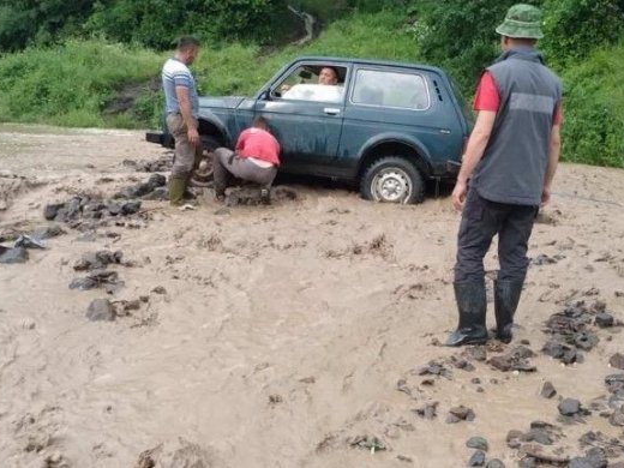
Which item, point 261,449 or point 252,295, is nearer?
point 261,449

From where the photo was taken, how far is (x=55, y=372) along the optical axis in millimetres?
4956

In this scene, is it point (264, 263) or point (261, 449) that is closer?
point (261, 449)

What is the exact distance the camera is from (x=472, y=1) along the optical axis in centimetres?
2063

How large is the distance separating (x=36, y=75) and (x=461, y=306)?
78.6 ft

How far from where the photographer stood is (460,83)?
20801 millimetres

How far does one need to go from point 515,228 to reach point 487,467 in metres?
1.70

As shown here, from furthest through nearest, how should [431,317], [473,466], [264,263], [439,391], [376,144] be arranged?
1. [376,144]
2. [264,263]
3. [431,317]
4. [439,391]
5. [473,466]

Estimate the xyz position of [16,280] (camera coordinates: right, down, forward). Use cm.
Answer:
(-226, 35, 647)

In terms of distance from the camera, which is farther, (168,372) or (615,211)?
(615,211)

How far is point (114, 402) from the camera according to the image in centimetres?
455

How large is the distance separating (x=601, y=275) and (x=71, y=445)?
14.8 feet

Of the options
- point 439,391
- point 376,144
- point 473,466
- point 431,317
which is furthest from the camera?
point 376,144

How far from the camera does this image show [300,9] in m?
36.9

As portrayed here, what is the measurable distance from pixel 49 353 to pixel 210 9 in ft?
94.7

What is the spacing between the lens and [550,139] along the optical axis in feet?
16.5

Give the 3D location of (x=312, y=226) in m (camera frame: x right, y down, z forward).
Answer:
(0.01, -0.08, 8.41)

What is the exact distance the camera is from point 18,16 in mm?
33894

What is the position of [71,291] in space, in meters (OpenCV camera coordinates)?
(-1.77, 0.42, 6.24)

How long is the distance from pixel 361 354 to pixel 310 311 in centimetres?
94

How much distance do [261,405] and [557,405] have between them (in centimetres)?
158

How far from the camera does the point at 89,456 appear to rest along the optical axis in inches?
158

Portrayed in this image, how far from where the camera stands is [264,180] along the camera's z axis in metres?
9.04
